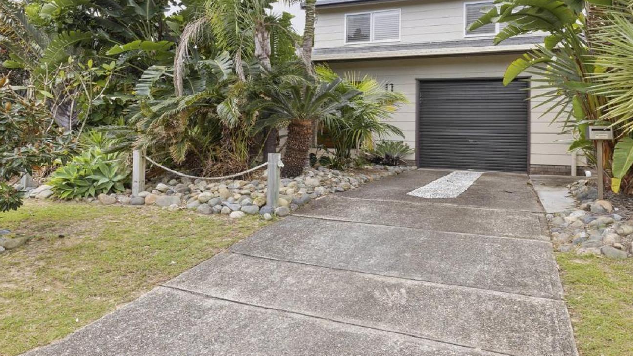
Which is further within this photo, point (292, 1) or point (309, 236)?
point (292, 1)

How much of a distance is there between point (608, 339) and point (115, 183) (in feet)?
21.2

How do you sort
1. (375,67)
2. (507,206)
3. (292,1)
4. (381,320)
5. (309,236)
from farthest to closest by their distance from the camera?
(375,67), (292,1), (507,206), (309,236), (381,320)

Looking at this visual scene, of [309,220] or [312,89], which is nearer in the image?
[309,220]

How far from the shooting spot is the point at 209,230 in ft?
16.2

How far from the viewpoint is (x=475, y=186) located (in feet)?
26.0

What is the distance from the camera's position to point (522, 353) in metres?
2.49

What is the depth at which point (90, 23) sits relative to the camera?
9909 mm

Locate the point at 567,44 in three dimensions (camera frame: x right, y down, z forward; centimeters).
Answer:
(335, -178, 554)

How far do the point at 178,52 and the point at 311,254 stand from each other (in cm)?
480

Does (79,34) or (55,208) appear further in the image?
(79,34)

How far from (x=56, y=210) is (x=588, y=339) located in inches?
243

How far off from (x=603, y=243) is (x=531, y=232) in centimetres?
72

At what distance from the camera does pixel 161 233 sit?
15.9 feet

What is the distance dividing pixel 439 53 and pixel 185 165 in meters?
6.52

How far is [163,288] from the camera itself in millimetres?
3489

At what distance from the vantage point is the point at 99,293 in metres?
3.40

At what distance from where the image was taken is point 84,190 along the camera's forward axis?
674 centimetres

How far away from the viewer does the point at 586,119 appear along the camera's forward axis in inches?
219

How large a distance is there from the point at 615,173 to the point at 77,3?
10345 mm

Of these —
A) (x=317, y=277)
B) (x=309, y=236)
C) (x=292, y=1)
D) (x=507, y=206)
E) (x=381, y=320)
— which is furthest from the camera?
(x=292, y=1)

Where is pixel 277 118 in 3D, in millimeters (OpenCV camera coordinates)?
(-613, -961, 6867)

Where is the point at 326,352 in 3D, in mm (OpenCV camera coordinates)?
(64, 1016, 2564)
